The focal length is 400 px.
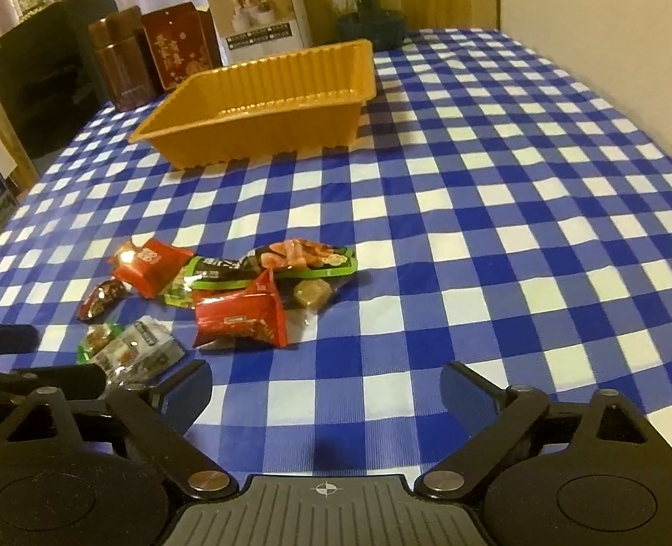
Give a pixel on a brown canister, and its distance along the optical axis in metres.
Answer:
(121, 61), 0.581 metres

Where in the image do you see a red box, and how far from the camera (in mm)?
(177, 42), 588 mm

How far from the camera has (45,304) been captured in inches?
12.30

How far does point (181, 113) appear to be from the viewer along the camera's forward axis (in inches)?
18.85

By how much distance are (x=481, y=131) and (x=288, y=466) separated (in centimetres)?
37.6

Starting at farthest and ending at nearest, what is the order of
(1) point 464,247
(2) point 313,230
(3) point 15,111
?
(3) point 15,111, (2) point 313,230, (1) point 464,247

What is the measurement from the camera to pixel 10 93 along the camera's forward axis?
718 mm

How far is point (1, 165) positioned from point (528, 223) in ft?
5.71

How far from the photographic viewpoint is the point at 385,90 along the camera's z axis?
502 millimetres

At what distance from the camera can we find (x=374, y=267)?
28.4 cm

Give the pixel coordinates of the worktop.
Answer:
(514, 200)

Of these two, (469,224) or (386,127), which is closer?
(469,224)

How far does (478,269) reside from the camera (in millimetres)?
267

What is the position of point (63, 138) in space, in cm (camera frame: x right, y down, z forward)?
(-73.4, -36.4, 85.1)

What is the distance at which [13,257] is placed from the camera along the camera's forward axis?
1.246 feet

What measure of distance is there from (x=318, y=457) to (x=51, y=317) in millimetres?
279

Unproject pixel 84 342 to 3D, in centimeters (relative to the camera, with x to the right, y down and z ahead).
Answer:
(-19.1, 5.4, 25.8)

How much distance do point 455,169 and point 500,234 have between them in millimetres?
97

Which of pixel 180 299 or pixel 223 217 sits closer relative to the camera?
pixel 180 299

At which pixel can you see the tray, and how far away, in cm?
[268, 125], 38.4 cm

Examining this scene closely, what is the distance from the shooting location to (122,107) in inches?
25.37
